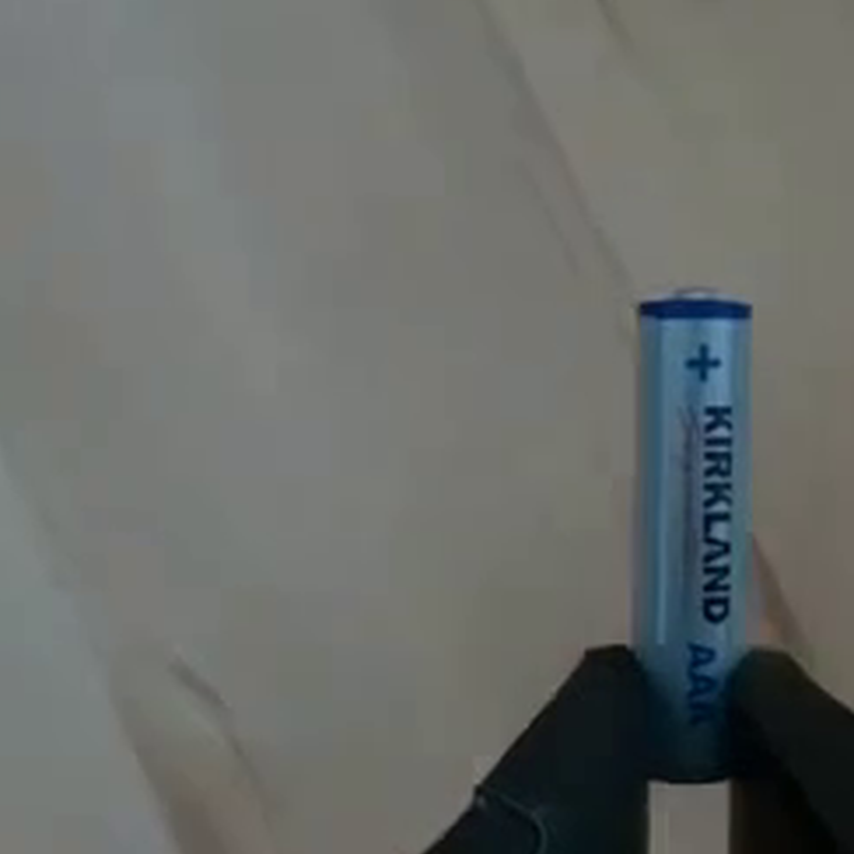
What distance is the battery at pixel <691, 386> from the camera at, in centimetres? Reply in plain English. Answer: Looking through the camera, the battery at pixel <691, 386> is about 10.1 centimetres away.
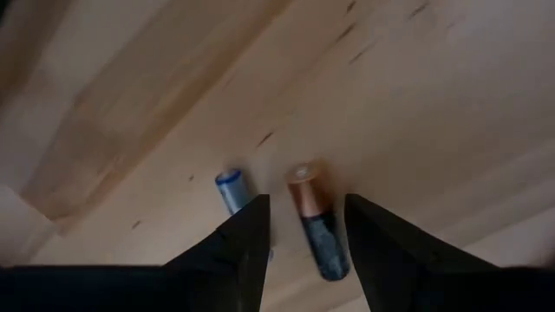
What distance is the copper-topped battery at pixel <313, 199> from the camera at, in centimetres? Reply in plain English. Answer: Looking through the camera, the copper-topped battery at pixel <313, 199> is about 10.5 centimetres away.
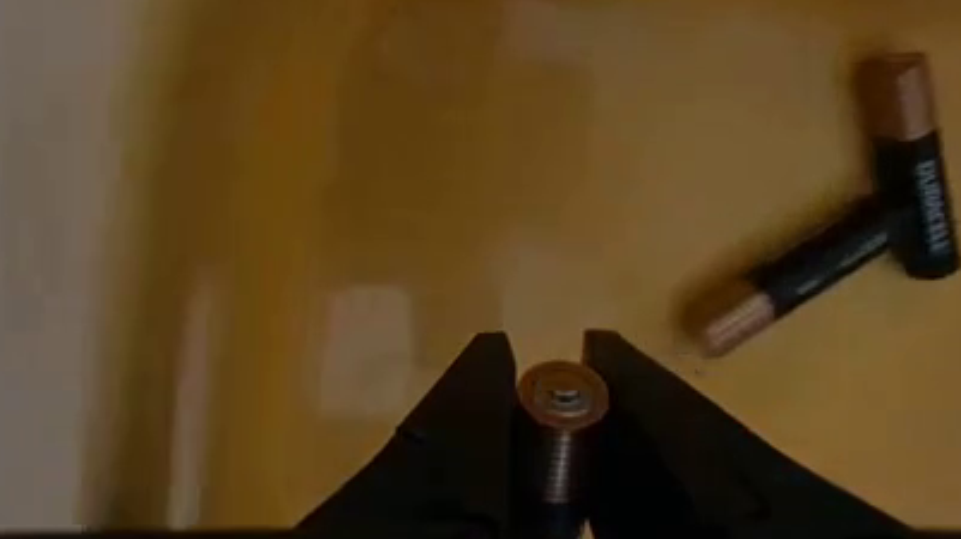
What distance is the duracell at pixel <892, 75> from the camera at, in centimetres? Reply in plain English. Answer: Looking through the camera, the duracell at pixel <892, 75> is about 13.6 centimetres away.
